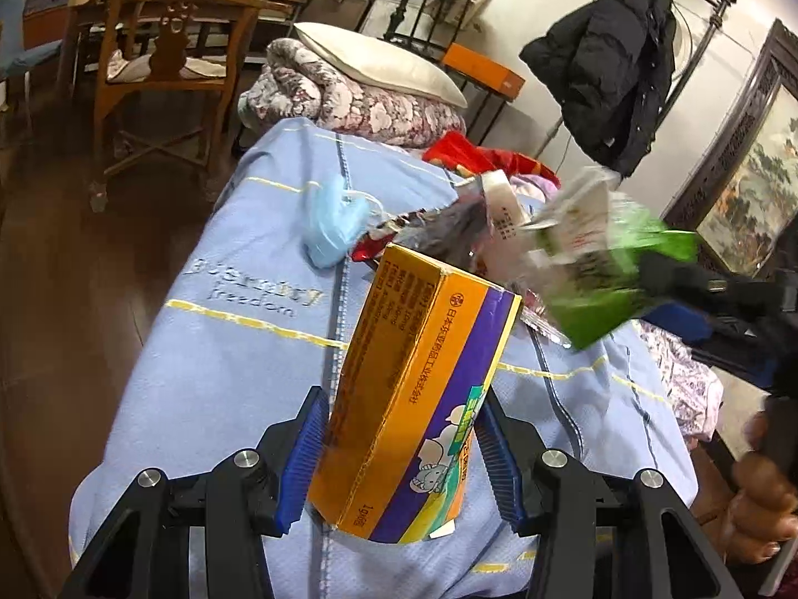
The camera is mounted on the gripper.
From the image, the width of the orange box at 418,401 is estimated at 4.5 centimetres.
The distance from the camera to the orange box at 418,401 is 9.3 centimetres.
